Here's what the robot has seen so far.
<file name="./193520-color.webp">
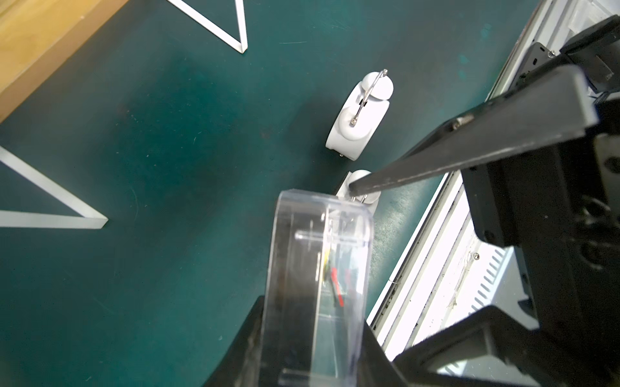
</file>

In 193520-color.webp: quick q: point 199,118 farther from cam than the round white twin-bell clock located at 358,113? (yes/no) Yes.
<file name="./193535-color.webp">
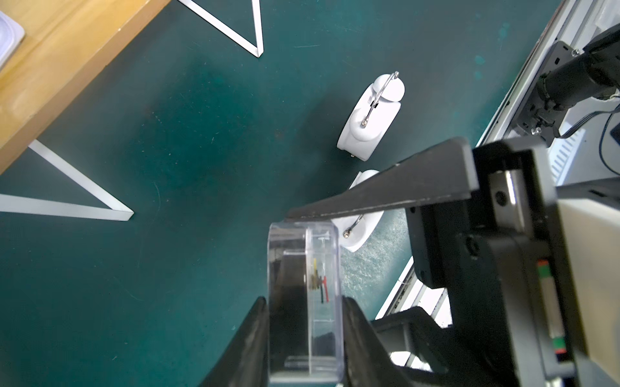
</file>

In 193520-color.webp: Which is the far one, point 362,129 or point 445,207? point 445,207
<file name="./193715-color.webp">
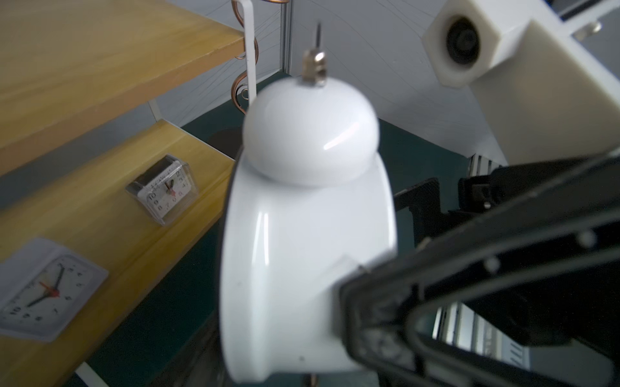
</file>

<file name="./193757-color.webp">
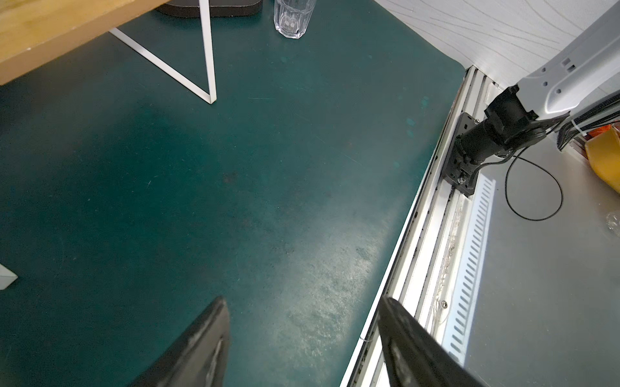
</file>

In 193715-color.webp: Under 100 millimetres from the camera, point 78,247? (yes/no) No.
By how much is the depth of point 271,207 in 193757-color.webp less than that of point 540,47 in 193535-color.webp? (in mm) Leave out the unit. 85
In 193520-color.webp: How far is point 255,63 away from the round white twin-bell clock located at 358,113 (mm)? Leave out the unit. 192
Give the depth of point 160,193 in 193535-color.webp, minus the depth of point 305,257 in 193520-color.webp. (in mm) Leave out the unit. 224
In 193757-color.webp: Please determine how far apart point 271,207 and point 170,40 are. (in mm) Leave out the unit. 308
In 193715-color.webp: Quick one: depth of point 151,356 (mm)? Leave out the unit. 311
